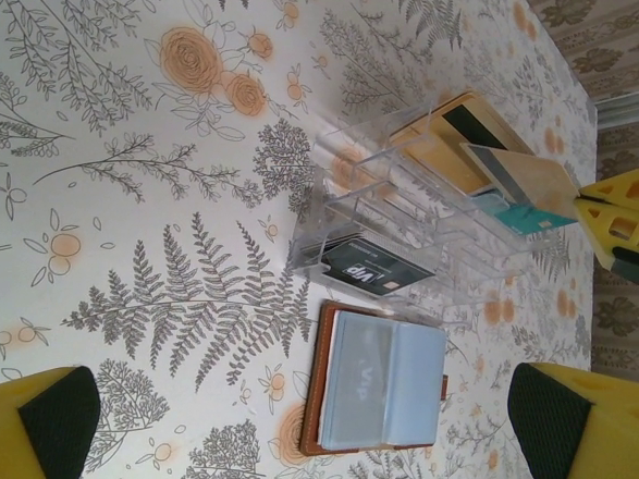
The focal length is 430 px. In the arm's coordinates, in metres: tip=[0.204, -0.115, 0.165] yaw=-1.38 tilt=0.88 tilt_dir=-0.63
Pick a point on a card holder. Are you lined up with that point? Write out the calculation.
Card holder: pixel (378, 392)
Where the gripper would land if lowered straight down: (96, 325)
Error right in the picture ≈ 0.202 m
Error up in the picture ≈ -0.068 m
Picture right, in the arm's axes = (cos(yaw), sin(yaw)) = (cos(-1.38), sin(-1.38)) = (0.190, -0.982)
Picture up, in the arm's axes = (-sin(yaw), cos(yaw)) = (0.982, 0.190)
Move = error right · picture right + error up · picture up = 0.202 · (0.190, -0.982) + (-0.068) · (0.982, 0.190) = (-0.028, -0.211) m
Goal = tip + move = (0.204, -0.115) + (-0.028, -0.211) = (0.176, -0.326) m
Distance to move = √((-0.028)² + (-0.211)²) = 0.213 m
Lined up (within 0.02 m)? 0.213 ≥ 0.02, so no
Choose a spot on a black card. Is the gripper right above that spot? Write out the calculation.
Black card: pixel (372, 267)
Where the gripper would land if lowered straight down: (96, 325)
Error right in the picture ≈ 0.166 m
Error up in the picture ≈ 0.028 m
Picture right, in the arm's axes = (cos(yaw), sin(yaw)) = (cos(-1.38), sin(-1.38)) = (0.190, -0.982)
Picture up, in the arm's axes = (-sin(yaw), cos(yaw)) = (0.982, 0.190)
Move = error right · picture right + error up · picture up = 0.166 · (0.190, -0.982) + 0.028 · (0.982, 0.190) = (0.059, -0.158) m
Goal = tip + move = (0.204, -0.115) + (0.059, -0.158) = (0.263, -0.273) m
Distance to move = √(0.059² + (-0.158)²) = 0.169 m
Lined up (within 0.02 m)? 0.169 ≥ 0.02, so no
